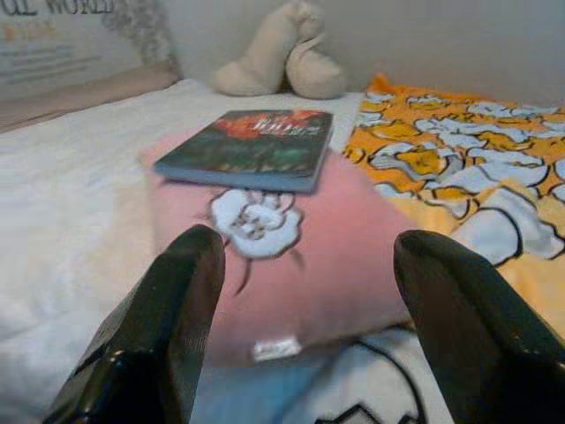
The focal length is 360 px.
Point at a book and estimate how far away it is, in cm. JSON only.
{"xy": [271, 150], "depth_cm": 34.3}
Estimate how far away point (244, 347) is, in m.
0.227
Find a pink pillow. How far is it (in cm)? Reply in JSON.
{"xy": [311, 274], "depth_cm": 24.8}
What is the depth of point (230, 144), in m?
0.363
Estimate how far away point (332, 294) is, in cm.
24.9
